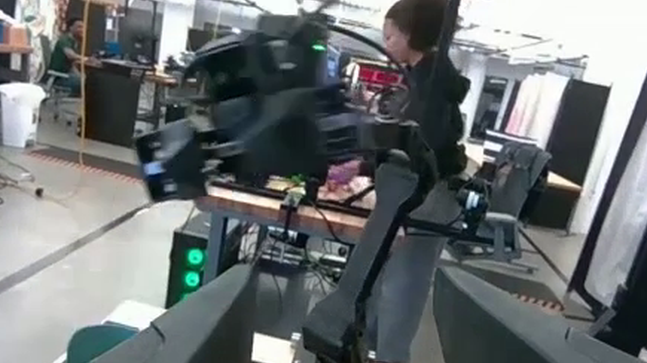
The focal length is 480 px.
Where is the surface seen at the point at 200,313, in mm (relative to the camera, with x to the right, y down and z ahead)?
(-20, 21, 77)

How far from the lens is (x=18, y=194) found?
3727 mm

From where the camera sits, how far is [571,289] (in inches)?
143.95

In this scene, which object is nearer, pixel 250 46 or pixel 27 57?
pixel 250 46

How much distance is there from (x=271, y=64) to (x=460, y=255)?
10.315 feet

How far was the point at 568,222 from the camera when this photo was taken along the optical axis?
15.127ft

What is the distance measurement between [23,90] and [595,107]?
5563 millimetres

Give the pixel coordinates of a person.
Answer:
[429, 206]

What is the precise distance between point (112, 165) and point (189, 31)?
1.71 meters

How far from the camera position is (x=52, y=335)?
212.2 cm

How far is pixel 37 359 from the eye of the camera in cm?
194.2

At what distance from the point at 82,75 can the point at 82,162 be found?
3.726 ft

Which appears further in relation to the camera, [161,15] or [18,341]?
[161,15]

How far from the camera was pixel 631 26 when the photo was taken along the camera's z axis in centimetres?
460.0

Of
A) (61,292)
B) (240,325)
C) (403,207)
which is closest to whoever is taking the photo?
(240,325)

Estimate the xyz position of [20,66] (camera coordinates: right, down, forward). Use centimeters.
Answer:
(-330.3, -125.4, 515.3)

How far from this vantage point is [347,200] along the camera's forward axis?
1.93 meters

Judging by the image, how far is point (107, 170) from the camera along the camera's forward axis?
487.0 centimetres
